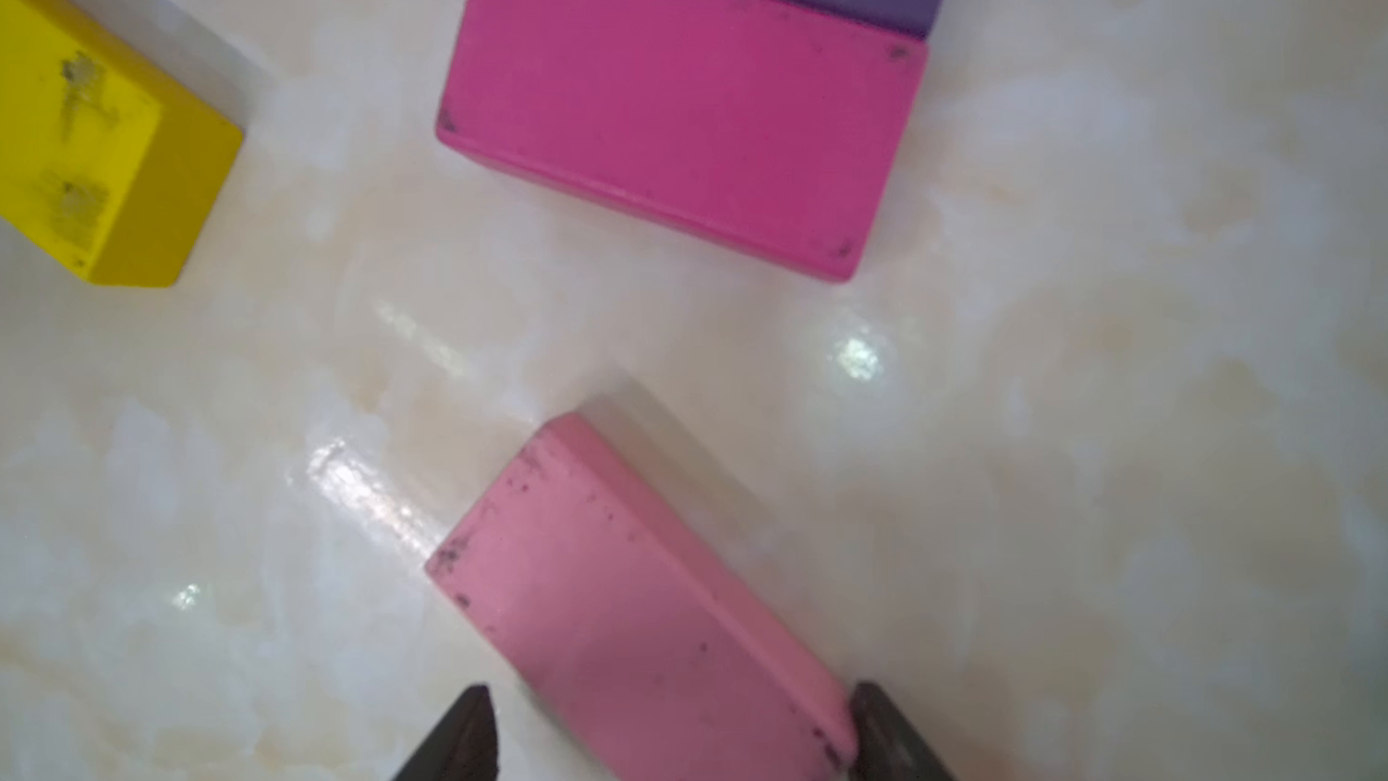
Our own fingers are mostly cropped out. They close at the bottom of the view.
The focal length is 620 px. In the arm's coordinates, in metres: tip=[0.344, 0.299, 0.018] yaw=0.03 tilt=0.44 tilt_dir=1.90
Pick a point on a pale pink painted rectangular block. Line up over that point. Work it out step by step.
Pale pink painted rectangular block: at (627, 640)
Where the gripper would land: (672, 730)
Gap right in the image: about -0.004 m
Gap up in the image: about 0.018 m
Image right, in the arm's axes = (cos(yaw), sin(yaw)) = (cos(0.03), sin(0.03)) = (1.000, 0.030)
Image up, in the arm's axes = (-sin(yaw), cos(yaw)) = (-0.030, 1.000)
Move = gap right * image right + gap up * image up = -0.004 * (1.000, 0.030) + 0.018 * (-0.030, 1.000) = (-0.005, 0.018) m
Target = tip + move = (0.344, 0.299) + (-0.005, 0.018) = (0.339, 0.317) m
Length of the move = sqrt((-0.005)^2 + 0.018^2) = 0.019 m
Lined up already (within 0.02 m)? 0.019 < 0.02, so yes
